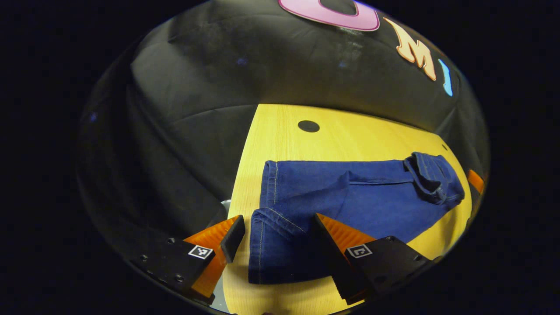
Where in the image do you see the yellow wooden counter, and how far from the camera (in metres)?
(280, 144), 0.275 metres

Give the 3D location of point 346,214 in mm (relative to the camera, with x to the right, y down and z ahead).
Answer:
(88, 81, 157)

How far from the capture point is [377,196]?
17.6 cm

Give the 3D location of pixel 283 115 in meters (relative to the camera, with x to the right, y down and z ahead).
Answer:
(0.010, -0.136, 0.360)

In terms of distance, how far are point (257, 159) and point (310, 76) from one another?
0.297 metres

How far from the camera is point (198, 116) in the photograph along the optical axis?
1.241 ft

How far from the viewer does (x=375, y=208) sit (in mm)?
161

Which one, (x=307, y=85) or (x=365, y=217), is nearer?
(x=365, y=217)

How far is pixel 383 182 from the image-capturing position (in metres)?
0.194

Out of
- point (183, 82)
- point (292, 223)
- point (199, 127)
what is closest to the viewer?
point (292, 223)

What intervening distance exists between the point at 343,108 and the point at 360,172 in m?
0.303

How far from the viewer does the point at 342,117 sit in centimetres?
38.5

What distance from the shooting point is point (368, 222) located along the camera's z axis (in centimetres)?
14.6

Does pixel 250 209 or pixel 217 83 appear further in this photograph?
pixel 217 83

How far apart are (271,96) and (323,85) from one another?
0.158m

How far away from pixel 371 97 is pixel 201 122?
57.4cm

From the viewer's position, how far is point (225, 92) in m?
0.341

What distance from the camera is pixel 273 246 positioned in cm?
12.5
